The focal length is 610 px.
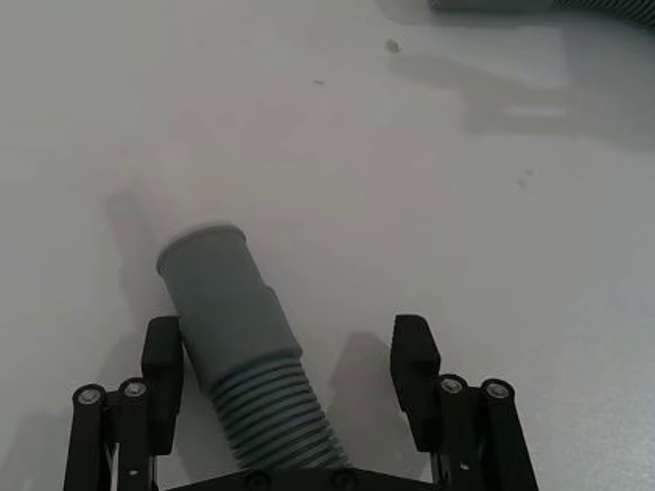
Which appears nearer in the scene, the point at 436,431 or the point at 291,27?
the point at 436,431

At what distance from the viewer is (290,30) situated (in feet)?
0.692

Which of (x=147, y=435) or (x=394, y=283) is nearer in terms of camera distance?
(x=147, y=435)

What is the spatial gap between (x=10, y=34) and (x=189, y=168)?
0.072 meters

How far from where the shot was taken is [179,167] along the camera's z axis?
17.7 cm

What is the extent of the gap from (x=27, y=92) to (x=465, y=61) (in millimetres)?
147

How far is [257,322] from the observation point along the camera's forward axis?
0.154 m

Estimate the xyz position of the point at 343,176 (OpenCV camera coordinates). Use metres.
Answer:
(0.004, -0.021, 0.189)

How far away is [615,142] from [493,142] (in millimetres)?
47

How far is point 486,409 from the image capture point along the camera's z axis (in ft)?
0.457

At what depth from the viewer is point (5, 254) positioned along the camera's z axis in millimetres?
158

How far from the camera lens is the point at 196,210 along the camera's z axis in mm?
172

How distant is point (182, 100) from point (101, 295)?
0.067 metres

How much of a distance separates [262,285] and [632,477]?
112mm

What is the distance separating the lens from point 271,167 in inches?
7.26

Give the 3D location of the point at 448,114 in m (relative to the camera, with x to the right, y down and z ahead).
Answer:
(0.040, -0.044, 0.211)

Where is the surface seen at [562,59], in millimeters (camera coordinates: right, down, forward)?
(85, -68, 235)

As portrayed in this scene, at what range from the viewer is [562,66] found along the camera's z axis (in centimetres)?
23.3

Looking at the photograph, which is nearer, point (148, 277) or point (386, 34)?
point (148, 277)

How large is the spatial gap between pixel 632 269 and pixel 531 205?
37 millimetres

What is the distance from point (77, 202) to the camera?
0.167 metres
